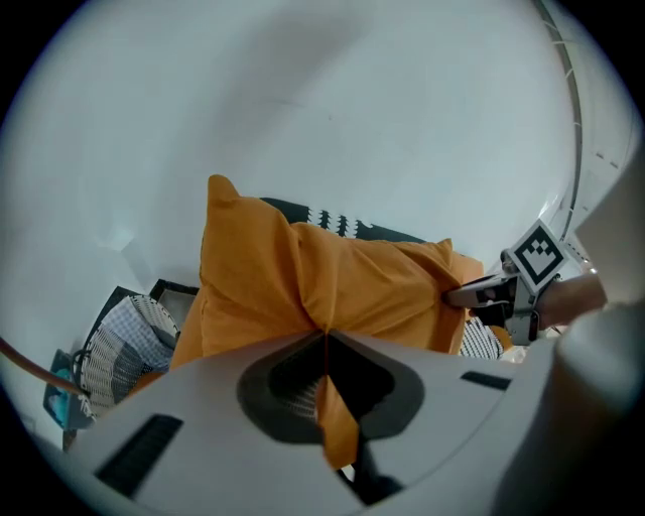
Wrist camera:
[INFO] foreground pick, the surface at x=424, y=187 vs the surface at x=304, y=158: surface at x=304, y=158
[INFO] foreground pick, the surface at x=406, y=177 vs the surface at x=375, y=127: surface at x=375, y=127
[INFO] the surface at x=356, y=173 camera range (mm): 419
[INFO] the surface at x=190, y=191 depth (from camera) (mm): 346
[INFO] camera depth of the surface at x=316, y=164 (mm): 386
